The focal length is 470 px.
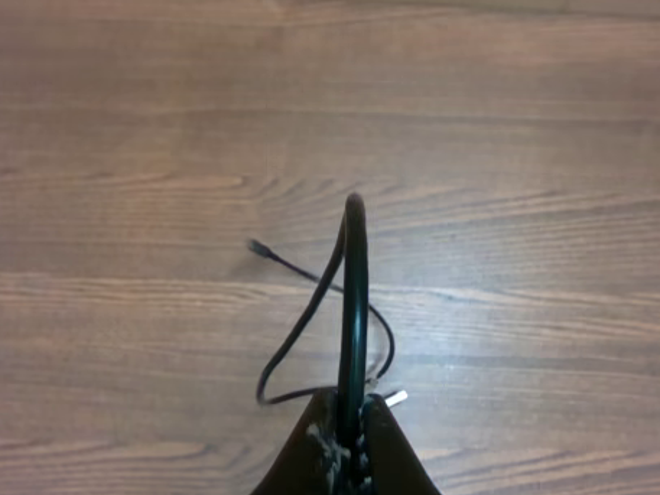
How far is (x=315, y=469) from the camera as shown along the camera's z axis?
63 mm

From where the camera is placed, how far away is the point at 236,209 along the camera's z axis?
53.5 cm

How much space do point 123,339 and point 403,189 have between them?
0.343m

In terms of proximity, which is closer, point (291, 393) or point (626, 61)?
point (291, 393)

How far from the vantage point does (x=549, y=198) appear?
1.752 ft

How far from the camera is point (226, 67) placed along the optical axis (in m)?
0.587

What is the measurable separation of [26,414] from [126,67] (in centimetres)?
40.6

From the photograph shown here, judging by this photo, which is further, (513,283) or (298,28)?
(298,28)

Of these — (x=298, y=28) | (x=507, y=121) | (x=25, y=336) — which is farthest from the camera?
(x=298, y=28)

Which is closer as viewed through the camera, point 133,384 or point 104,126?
point 133,384

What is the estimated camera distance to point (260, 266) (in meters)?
0.516

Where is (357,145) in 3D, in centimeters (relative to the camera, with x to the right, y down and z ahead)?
(3.3, -12.1, 55.6)

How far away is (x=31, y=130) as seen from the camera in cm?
56.5

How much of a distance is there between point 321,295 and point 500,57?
0.382 m

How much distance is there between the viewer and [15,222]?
0.534m

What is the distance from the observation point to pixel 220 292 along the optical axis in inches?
20.05

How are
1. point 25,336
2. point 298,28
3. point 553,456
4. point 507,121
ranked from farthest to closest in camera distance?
point 298,28, point 507,121, point 25,336, point 553,456

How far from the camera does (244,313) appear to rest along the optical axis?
1.649 feet

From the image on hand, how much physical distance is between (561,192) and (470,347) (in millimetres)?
215

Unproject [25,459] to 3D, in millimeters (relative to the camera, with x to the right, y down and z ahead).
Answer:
(-294, 206, 467)

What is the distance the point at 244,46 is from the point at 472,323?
1.425ft

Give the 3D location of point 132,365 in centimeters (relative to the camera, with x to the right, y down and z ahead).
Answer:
(-20.1, 12.1, 48.9)

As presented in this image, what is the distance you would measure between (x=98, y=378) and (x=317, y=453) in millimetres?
490
